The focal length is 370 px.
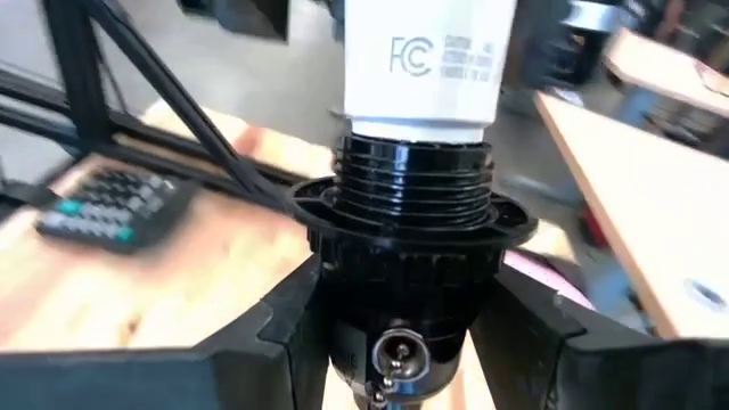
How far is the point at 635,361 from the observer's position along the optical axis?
45mm

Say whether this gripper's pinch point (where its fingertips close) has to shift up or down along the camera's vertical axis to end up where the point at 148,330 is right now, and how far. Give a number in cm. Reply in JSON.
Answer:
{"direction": "down", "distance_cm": 12.0}

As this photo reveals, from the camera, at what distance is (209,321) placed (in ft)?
1.377

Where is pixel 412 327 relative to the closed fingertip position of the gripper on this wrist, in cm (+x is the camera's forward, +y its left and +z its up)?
(-3.2, 0.0, -0.8)

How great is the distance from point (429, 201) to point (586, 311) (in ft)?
0.115

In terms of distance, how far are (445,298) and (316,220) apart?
3.2cm

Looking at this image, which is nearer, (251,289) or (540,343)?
(540,343)

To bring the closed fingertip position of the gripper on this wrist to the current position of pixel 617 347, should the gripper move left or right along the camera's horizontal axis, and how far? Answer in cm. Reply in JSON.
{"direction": "right", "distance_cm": 2.5}

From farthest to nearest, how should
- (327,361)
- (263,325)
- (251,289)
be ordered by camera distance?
(251,289)
(327,361)
(263,325)

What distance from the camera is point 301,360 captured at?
6.7 centimetres

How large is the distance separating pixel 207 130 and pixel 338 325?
1.610 feet

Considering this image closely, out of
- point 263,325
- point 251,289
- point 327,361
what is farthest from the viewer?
point 251,289

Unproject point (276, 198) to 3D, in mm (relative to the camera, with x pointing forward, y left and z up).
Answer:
(572, 136, 7)

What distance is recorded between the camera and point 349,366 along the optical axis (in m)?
0.085

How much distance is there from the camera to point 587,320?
2.50 inches

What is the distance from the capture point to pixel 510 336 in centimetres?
7.5

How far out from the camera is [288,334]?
0.061 m

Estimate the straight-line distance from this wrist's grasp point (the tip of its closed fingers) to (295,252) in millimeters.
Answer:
441

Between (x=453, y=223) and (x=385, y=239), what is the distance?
0.048 ft

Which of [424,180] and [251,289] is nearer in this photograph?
[424,180]

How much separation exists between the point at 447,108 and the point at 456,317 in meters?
0.044

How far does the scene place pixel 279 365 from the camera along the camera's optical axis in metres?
0.055

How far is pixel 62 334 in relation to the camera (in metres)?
0.365

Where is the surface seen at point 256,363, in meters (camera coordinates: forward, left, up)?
(0.047, 0.014, -0.021)

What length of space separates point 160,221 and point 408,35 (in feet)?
1.682

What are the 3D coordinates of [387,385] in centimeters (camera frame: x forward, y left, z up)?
(8.2, -0.5, -4.1)
